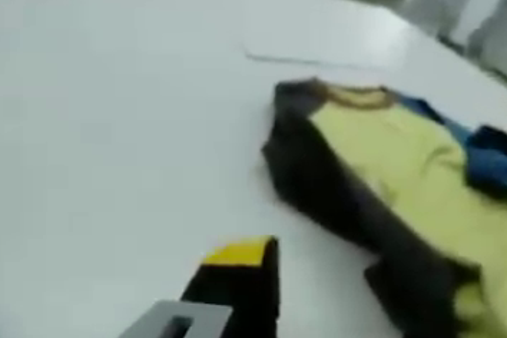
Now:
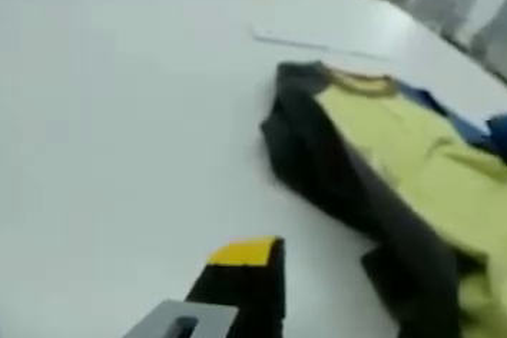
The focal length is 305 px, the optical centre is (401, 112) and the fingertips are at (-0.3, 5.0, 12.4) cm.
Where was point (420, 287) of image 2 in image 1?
[418, 298]
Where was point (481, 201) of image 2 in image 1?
[478, 209]
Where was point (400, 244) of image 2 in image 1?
[398, 257]
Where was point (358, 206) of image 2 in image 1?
[358, 222]
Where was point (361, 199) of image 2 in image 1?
[360, 215]
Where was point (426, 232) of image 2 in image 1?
[422, 245]
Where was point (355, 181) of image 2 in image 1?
[354, 196]
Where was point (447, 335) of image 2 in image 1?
out of view
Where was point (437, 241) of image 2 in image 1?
[433, 253]
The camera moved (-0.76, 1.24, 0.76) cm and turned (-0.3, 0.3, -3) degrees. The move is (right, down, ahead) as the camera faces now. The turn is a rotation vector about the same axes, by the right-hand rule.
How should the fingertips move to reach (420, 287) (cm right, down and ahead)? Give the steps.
Match in image 1: (418, 298)
Lens distortion: too large to triangulate
Depth by eye: about 15.3 cm
Right of the camera: about 1.1 cm
Down from the camera: about 10.0 cm
From the fingertips = (right, down, depth) - fingertips = (1.1, 10.0, 15.3) - (-0.3, 5.0, 12.4) = (1.4, 5.0, 2.9) cm
Between the fingers? no
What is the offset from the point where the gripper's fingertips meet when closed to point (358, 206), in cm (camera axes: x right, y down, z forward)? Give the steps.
Match in image 1: (358, 222)
Lens distortion: too large to triangulate
Depth by eye: about 21.2 cm
Right of the camera: about -3.1 cm
Down from the camera: about 6.8 cm
From the fingertips = (right, down, depth) - fingertips = (-3.1, 6.8, 21.2) - (-0.3, 5.0, 12.4) = (-2.8, 1.8, 8.8) cm
Between the fingers? no
